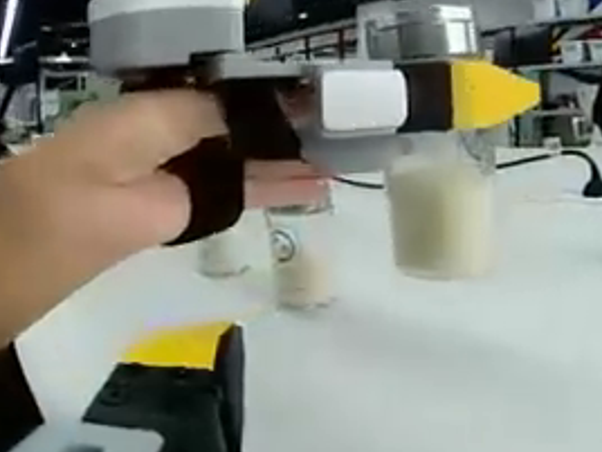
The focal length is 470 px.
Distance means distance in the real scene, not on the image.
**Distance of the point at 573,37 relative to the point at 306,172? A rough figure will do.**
538 cm

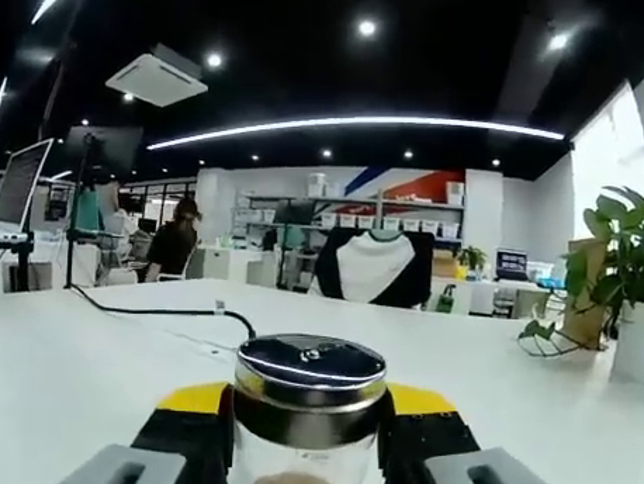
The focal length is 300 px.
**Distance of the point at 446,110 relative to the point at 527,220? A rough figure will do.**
228 cm

